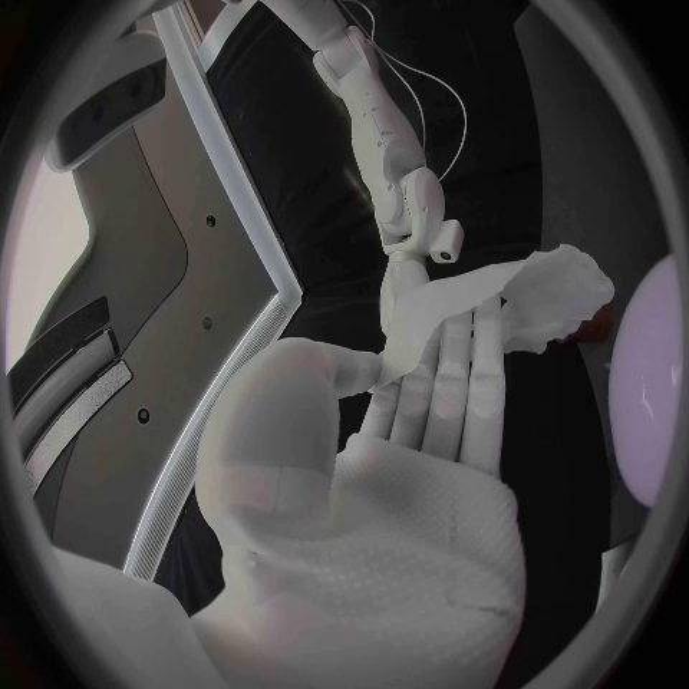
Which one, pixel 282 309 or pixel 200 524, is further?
pixel 282 309

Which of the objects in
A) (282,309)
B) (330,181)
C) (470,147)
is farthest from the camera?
(282,309)

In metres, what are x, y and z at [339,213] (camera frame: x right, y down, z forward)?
(-0.059, -0.630, 1.061)

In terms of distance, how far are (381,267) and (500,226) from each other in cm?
71.8

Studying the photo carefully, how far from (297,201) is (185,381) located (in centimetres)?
110.9

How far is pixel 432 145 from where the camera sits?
2.305 ft

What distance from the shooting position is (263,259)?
1239 mm

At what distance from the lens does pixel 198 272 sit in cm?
90.7

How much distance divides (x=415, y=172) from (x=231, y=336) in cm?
119.3

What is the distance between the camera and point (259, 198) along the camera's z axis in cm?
116.6

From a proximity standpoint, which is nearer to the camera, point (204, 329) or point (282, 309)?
point (204, 329)

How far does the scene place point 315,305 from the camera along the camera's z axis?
1.398 metres

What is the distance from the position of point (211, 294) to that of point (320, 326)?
0.696 m

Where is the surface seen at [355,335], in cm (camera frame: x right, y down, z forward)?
(3.1, -4.4, 102.8)

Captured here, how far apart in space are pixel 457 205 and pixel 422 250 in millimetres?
761

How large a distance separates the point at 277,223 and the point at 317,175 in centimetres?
46.5

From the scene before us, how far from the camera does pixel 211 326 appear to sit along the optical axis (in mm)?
993

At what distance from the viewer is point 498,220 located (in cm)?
75.0

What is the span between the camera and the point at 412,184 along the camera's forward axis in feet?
1.006

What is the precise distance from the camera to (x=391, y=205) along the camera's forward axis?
337 millimetres

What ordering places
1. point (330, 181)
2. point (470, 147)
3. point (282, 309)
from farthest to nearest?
point (282, 309), point (330, 181), point (470, 147)

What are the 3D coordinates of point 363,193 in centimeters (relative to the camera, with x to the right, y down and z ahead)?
(7.9, -66.2, 93.8)
